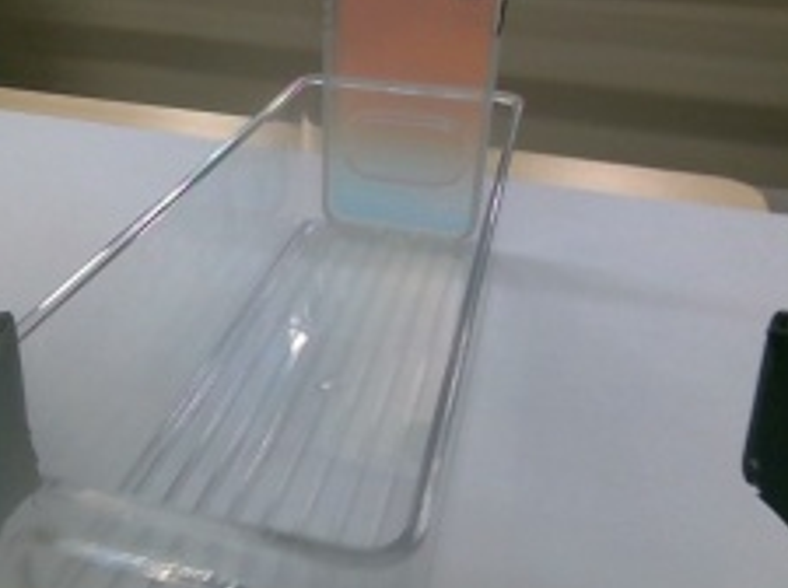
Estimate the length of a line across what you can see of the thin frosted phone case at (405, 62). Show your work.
True span ≈ 7.1 cm
Endpoints: (327, 62), (495, 62)
Span in the image = 495 - 327 = 168 px
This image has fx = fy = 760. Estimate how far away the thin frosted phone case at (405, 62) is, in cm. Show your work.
Distance = focal length · true span / span in the image = 760 · 7.1 / 168 = 32.1 cm
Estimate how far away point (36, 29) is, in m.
1.684
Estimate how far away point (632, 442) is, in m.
0.247
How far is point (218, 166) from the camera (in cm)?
26.2
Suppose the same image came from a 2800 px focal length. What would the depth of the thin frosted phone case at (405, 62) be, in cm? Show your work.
Distance = focal length · true span / span in the image = 2800 · 7.1 / 168 = 118.3 cm
